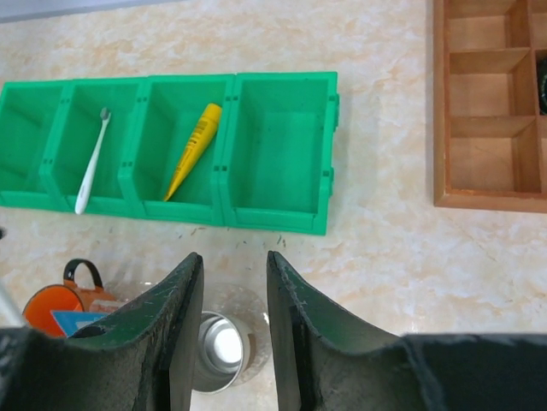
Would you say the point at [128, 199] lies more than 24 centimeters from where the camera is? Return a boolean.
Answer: true
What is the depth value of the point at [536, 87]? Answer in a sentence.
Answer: It's 41.2 centimeters away.
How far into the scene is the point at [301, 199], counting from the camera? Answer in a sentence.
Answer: That's 47.1 centimeters.
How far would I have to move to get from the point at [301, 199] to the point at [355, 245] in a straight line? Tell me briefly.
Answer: Straight line: 8.6 centimeters.
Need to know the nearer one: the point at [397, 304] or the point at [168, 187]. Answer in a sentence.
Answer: The point at [397, 304] is nearer the lens.
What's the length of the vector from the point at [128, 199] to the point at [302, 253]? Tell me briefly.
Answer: Roughly 22.6 centimeters in a straight line.
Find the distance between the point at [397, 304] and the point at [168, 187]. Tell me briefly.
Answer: About 31.4 centimeters apart.
